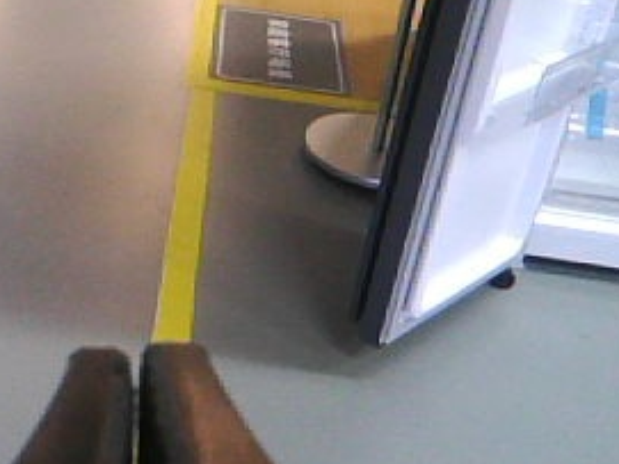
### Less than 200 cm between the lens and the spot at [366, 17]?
no

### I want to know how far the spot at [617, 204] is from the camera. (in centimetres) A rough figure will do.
about 193 cm

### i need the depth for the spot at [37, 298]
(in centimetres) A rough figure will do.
about 161 cm

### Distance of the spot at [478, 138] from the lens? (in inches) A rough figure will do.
about 58 in

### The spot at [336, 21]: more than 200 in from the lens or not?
no

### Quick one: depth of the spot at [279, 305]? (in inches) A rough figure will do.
about 67 in

